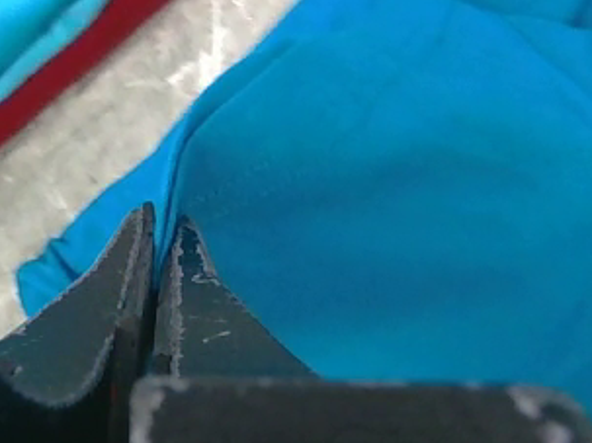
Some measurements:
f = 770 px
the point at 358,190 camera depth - 248 mm
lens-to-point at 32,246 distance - 339 mm
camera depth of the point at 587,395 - 260 mm
